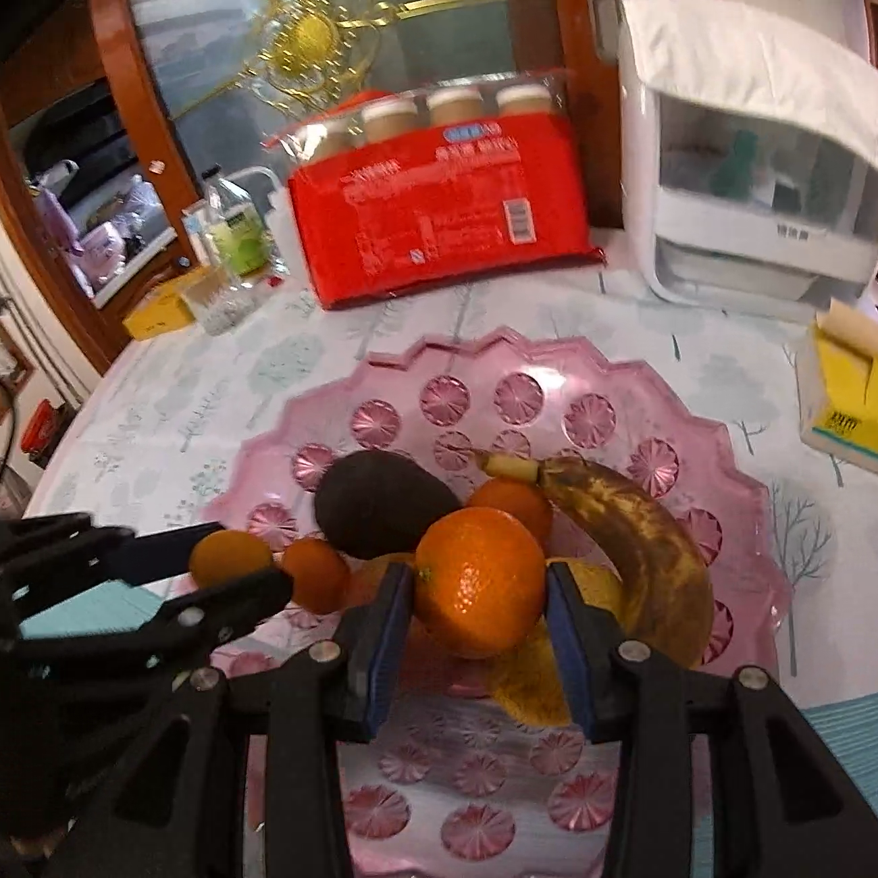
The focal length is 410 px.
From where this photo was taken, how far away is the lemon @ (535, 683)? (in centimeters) approx. 13.1 cm
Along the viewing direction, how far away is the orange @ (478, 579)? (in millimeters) approx. 105 mm
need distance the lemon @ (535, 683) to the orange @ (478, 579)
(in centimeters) approx. 5.8 cm
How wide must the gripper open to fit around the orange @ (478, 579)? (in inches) approx. 1.4 in
